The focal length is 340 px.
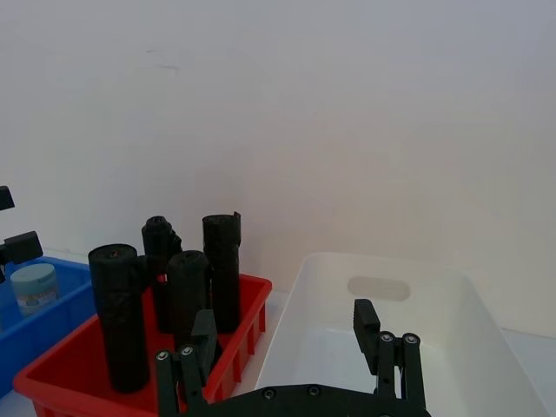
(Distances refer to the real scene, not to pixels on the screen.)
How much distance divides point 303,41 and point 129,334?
409mm

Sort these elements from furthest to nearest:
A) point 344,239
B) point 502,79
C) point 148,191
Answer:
1. point 148,191
2. point 344,239
3. point 502,79

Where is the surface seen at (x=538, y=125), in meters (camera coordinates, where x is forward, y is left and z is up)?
(0.403, -0.311, 0.099)

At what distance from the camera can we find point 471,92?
1.350ft

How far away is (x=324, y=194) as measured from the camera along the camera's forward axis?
0.503m

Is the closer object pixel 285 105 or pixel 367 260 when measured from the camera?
pixel 367 260

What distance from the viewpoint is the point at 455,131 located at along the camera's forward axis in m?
0.430

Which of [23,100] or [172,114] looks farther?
[23,100]

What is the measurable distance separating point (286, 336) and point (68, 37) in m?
0.561

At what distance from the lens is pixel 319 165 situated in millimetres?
492

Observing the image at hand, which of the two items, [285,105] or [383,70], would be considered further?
[285,105]

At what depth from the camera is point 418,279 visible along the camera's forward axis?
1.410 feet

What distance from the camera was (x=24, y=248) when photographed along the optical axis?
0.233 meters

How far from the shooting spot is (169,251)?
1.402 feet

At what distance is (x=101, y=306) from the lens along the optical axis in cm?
33.6

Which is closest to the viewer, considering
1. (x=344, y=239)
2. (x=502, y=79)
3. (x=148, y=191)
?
(x=502, y=79)

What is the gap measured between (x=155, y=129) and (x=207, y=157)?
9.8 cm

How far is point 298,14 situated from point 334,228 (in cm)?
29.6

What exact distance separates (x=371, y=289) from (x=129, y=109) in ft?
1.511

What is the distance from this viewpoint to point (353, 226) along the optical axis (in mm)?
507

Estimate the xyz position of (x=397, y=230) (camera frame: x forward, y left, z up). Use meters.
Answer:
(0.490, -0.173, -0.031)

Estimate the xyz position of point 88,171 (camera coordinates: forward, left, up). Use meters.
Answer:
(0.611, 0.339, 0.067)

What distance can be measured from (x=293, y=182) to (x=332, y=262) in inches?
5.27
